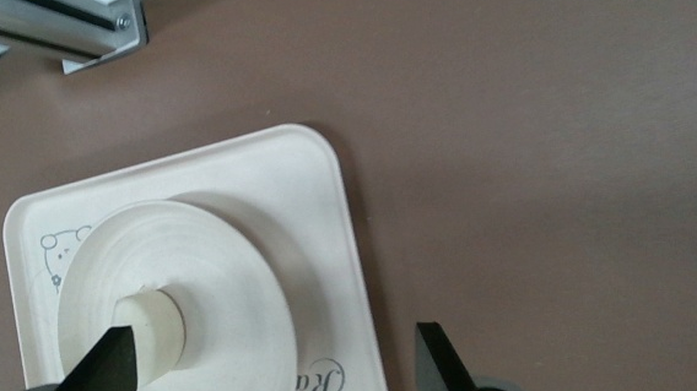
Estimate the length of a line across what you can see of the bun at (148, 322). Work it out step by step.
Physical size ≈ 5.9 cm
Endpoints: (137, 293), (168, 370)
Size in pixels = sqrt((168 - 137)^2 + (370 - 293)^2) = 83 px
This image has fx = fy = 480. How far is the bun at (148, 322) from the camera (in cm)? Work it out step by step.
Distance from the camera = focal length * physical size / size in pixels = 480 * 5.9 / 83 = 34.1 cm
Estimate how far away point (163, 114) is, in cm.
36.3
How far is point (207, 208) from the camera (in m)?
0.344
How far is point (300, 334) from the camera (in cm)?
31.9
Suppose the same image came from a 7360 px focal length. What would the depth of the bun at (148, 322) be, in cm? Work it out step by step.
Distance from the camera = focal length * physical size / size in pixels = 7360 * 5.9 / 83 = 523.2 cm
